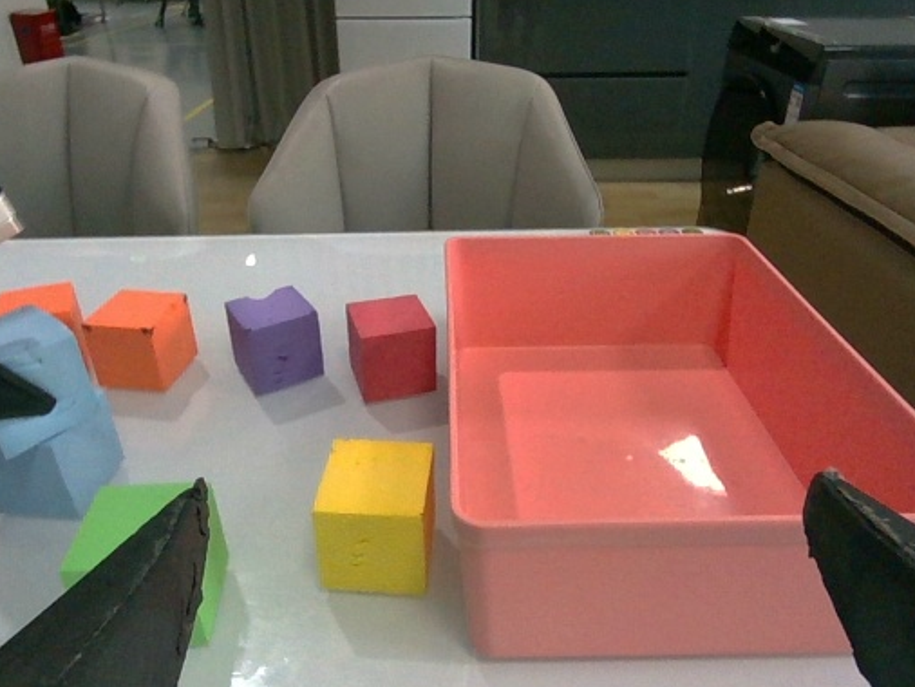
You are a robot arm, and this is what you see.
How far apart sideways are the gripper tips and the top blue block at (31, 353), and in what direction?
23.3 centimeters to the left
How far apart sideways are the gripper tips and the pink bin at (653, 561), and in what direction?
9.7 centimeters to the right
How far apart sideways are the gripper tips and the bottom blue block at (53, 469), and in what direction?
23.3 centimeters to the left
if the hand moves 30 centimeters straight ahead, does it still fall short of the pink bin
True or false?
false
